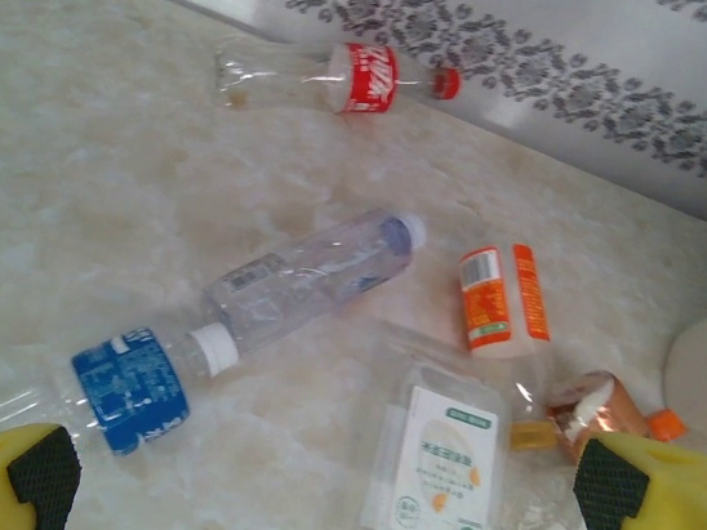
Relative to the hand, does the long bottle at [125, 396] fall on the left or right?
left

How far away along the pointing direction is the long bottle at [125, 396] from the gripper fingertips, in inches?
5.6 in

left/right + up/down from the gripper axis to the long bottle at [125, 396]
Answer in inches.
4.2 in left; 4.2 in down

